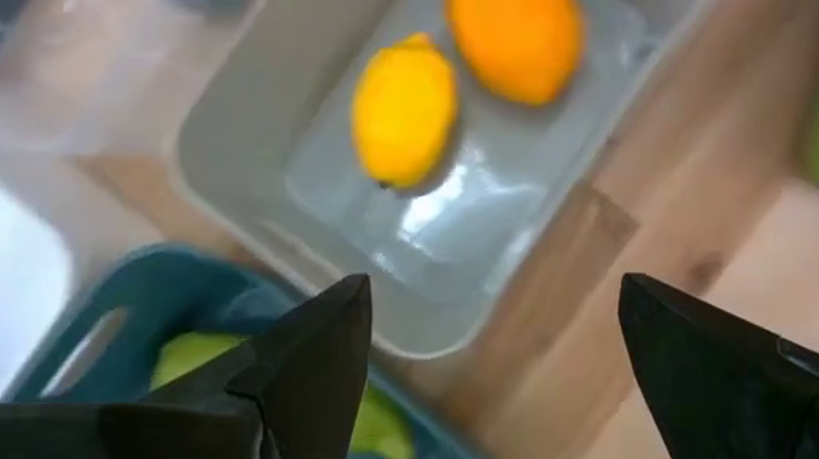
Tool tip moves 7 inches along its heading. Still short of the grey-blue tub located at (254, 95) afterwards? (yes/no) no
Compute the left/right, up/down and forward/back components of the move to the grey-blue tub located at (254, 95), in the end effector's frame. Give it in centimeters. 9.5 centimeters to the left, then 2.7 centimeters up, then 12.8 centimeters forward
